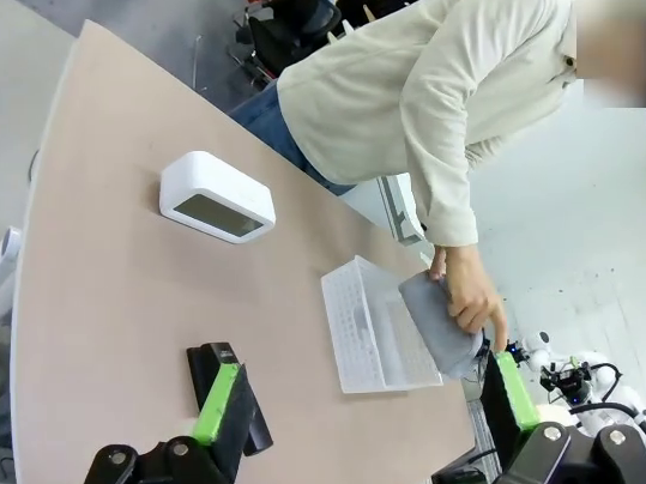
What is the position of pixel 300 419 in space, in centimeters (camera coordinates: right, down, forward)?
(-2.9, 22.3, 51.4)

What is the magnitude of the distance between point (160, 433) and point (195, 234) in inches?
9.04

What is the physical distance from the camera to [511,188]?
9.754 ft

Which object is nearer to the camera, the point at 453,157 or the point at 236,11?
the point at 453,157

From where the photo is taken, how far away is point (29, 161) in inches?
45.31

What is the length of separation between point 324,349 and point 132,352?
0.33m

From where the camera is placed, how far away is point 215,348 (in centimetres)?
39.7

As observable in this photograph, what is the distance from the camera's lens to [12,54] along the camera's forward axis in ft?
3.85

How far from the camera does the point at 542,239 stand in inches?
116.34

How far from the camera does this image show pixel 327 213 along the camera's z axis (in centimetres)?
83.2

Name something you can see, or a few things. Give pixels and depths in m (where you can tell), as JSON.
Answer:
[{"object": "block", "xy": [216, 195], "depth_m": 0.435}, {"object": "stapler", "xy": [257, 429]}, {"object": "basket", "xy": [360, 331], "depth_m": 0.628}, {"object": "pouch", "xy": [436, 324], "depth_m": 0.670}]

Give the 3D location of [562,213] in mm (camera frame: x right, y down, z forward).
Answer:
(1801, -208, 2931)

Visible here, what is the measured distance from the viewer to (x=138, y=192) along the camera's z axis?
1.405 feet

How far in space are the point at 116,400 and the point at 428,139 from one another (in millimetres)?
524

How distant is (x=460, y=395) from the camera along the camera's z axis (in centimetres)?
114.9

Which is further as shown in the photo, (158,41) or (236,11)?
(236,11)

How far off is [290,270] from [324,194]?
10.20 inches

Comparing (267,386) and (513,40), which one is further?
(513,40)
